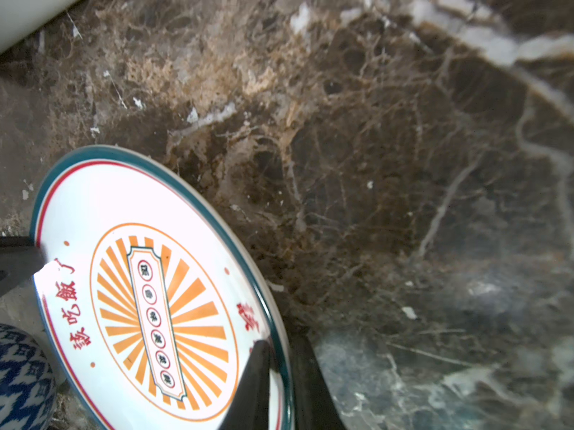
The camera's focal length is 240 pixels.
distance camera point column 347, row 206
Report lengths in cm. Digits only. 9.7
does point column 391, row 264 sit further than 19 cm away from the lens Nope.
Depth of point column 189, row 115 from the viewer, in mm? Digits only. 117
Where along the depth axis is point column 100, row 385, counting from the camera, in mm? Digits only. 159
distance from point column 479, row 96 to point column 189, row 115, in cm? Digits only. 11.6
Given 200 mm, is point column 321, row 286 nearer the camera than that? Yep.
